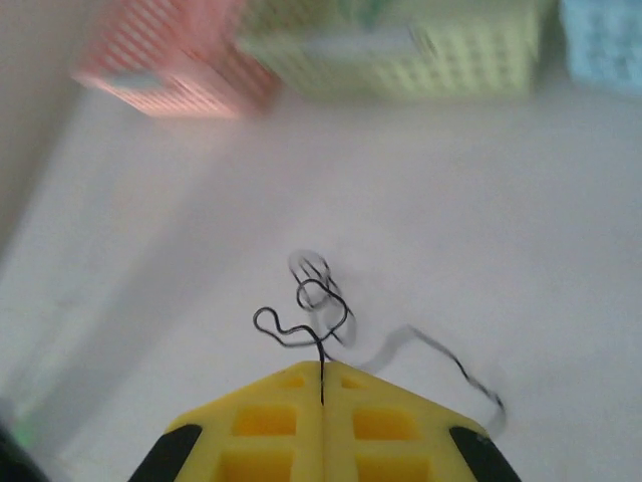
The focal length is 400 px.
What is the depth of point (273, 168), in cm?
35.5
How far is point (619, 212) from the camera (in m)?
0.220
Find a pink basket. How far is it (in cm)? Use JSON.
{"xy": [166, 55], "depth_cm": 48.1}
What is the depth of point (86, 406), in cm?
37.9
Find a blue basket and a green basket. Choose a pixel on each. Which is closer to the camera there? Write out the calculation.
Blue basket: pixel (603, 29), depth ≈ 20.2 cm
Green basket: pixel (391, 49), depth ≈ 23.7 cm
Comparison: 20.2 < 23.7
Closer to the camera: blue basket
